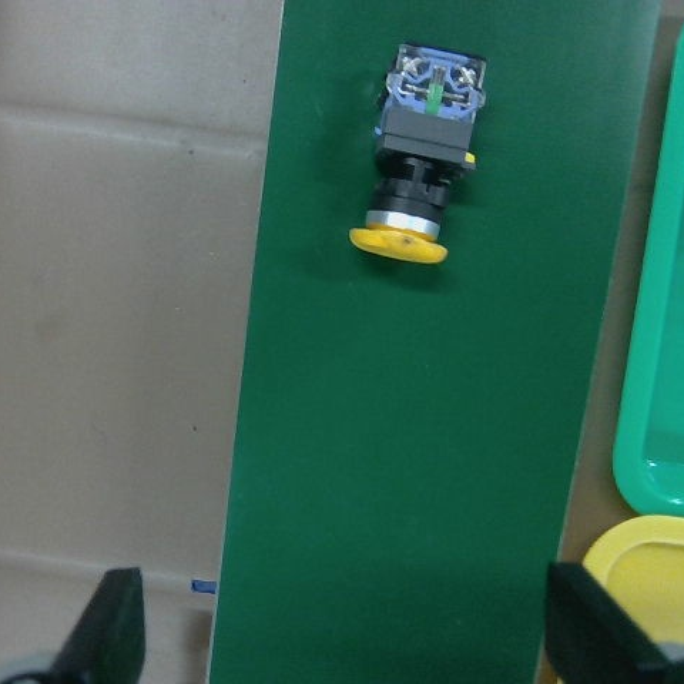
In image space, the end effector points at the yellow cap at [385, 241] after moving up.
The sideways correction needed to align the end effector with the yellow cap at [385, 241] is 2.4 cm right.
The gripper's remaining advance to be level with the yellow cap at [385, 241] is 10.7 cm.
